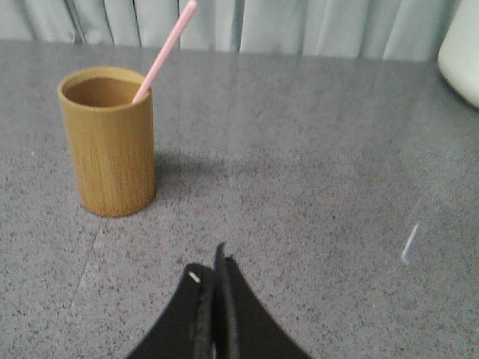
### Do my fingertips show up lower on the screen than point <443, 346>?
No

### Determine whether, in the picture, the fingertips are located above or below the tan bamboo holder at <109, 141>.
Below

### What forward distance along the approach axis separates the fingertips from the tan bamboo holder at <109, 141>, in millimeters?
Roughly 255 mm

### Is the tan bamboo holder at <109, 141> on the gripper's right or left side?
Left

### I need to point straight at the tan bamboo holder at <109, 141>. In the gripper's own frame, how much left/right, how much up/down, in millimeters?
Left by 88 mm, down by 27 mm

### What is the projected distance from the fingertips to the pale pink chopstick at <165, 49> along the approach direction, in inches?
Roughly 10.1 in

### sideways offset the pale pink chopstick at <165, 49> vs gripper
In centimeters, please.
Left by 3.6 cm

